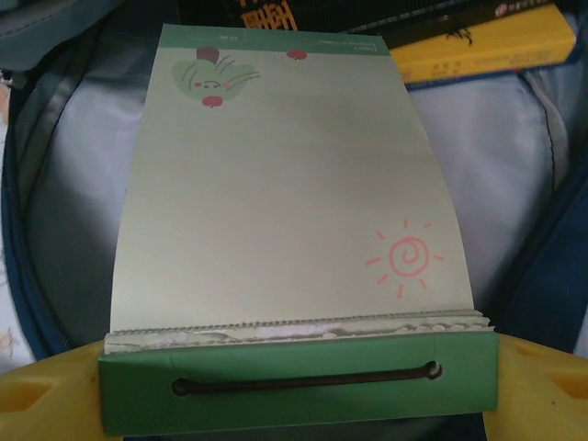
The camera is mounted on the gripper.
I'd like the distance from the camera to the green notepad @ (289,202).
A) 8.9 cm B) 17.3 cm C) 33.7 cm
A

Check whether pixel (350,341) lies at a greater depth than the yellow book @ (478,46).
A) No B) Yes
A

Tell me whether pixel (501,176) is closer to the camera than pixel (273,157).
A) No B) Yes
A

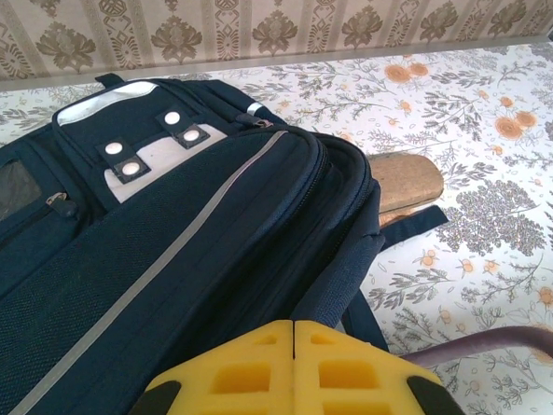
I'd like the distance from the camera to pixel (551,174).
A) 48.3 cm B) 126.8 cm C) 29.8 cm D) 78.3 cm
A

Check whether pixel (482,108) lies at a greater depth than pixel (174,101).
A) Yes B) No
A

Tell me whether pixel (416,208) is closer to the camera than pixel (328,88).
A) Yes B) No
A

